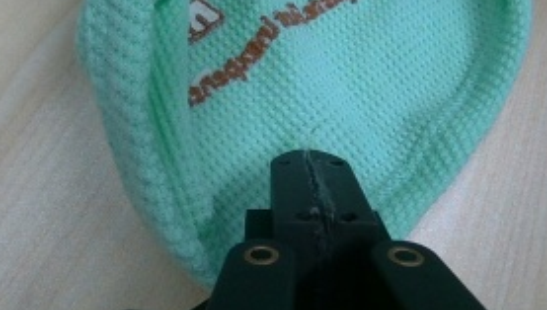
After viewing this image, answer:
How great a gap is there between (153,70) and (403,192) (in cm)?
6.3

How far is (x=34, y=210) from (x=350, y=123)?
80 mm

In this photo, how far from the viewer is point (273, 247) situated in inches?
2.80

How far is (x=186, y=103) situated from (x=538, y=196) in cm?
10.7

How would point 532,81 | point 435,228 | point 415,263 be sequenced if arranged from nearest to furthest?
point 415,263
point 435,228
point 532,81

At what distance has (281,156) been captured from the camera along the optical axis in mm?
97

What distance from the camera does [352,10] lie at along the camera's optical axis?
11.8 cm

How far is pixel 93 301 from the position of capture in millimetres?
100

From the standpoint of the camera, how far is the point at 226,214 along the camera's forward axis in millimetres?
93

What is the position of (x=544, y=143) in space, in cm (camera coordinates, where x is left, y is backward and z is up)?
(-8.5, -13.4, 0.4)

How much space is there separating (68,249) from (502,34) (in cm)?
14.3

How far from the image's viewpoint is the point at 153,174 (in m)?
0.083

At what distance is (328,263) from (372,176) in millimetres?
31

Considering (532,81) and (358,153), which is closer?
(358,153)

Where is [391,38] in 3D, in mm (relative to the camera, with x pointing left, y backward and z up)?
(-33, -119, 32)

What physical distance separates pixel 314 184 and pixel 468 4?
0.317ft

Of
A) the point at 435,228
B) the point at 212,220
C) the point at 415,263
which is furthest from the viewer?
the point at 435,228

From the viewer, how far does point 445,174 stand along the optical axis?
112 mm

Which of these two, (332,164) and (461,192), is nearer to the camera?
(332,164)

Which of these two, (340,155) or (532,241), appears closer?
(340,155)

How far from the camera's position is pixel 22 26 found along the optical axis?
0.117 m

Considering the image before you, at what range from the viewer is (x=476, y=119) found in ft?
0.421

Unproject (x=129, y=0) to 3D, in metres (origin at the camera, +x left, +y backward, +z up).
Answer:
(0.028, -0.082, 0.030)
